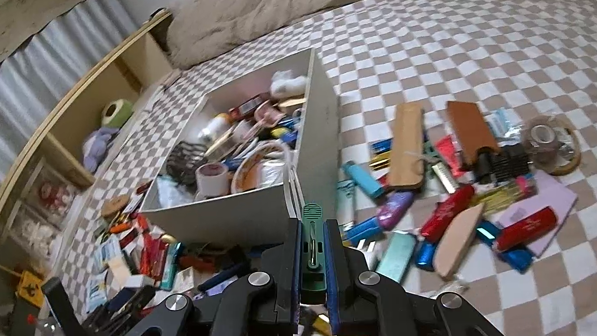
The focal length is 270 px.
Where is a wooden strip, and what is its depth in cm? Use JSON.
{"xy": [406, 174], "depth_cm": 30.3}
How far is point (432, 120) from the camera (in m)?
0.369
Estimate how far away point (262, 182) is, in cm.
31.9
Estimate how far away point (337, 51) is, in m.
0.647
